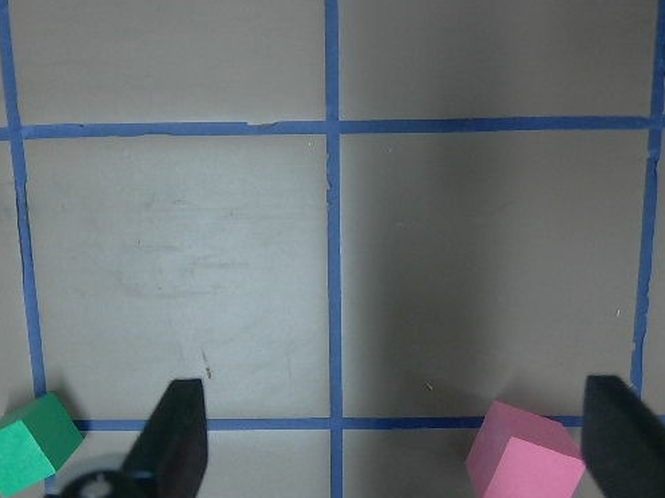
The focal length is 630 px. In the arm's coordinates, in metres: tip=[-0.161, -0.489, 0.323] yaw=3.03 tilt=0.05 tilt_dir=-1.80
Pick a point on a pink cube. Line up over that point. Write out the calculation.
Pink cube: at (527, 467)
Spot straight below the gripper: (370, 223)
Gap right in the image ≈ 0.106 m
Gap up in the image ≈ -0.167 m
Image right, in the arm's axes = (cos(yaw), sin(yaw)) = (cos(3.03), sin(3.03)) = (-0.994, 0.111)
Image up, in the arm's axes = (-sin(yaw), cos(yaw)) = (-0.111, -0.994)
Move = gap right × image right + gap up × image up = 0.106 × (-0.994, 0.111) + (-0.167) × (-0.111, -0.994) = (-0.087, 0.178) m
Goal = tip + move = (-0.161, -0.489) + (-0.087, 0.178) = (-0.248, -0.311) m
Distance to move = √((-0.087)² + 0.178²) = 0.198 m
Lined up to begin with (within 0.02 m)? 0.198 ≥ 0.02, so no
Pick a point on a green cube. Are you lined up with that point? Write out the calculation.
Green cube: at (31, 442)
Spot straight below the gripper: (370, 223)
Gap right in the image ≈ -0.249 m
Gap up in the image ≈ -0.149 m
Image right, in the arm's axes = (cos(yaw), sin(yaw)) = (cos(3.03), sin(3.03)) = (-0.994, 0.111)
Image up, in the arm's axes = (-sin(yaw), cos(yaw)) = (-0.111, -0.994)
Move = gap right × image right + gap up × image up = -0.249 × (-0.994, 0.111) + (-0.149) × (-0.111, -0.994) = (0.264, 0.120) m
Goal = tip + move = (-0.161, -0.489) + (0.264, 0.120) = (0.103, -0.369) m
Distance to move = √(0.264² + 0.120²) = 0.290 m
Lined up (within 0.02 m)? 0.290 ≥ 0.02, so no
